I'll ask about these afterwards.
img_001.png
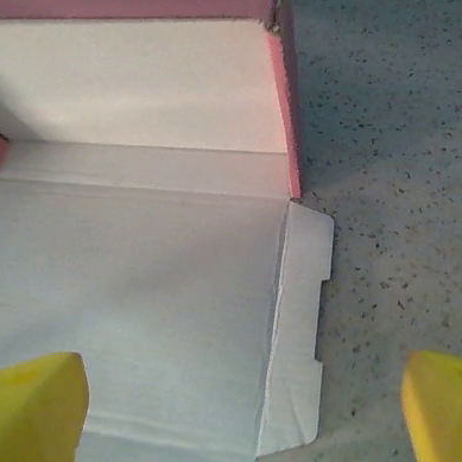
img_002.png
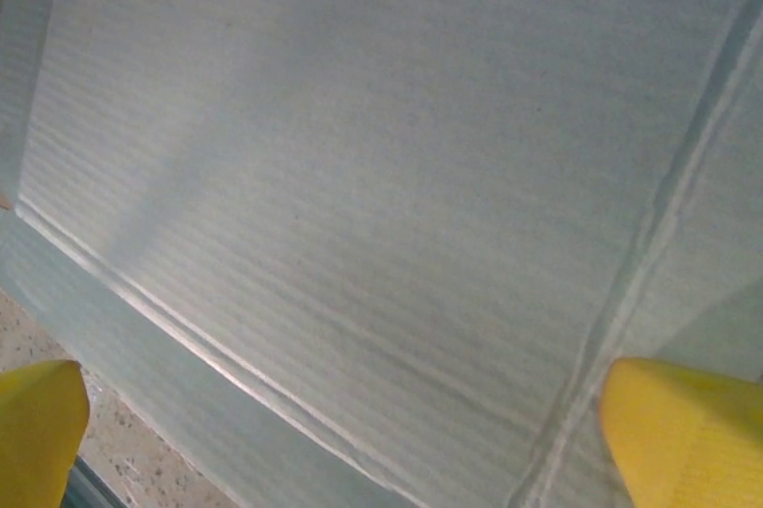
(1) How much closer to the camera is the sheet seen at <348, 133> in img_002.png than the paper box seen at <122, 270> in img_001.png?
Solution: 13.0cm
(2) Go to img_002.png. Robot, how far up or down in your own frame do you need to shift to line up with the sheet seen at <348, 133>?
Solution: up by 3.1cm
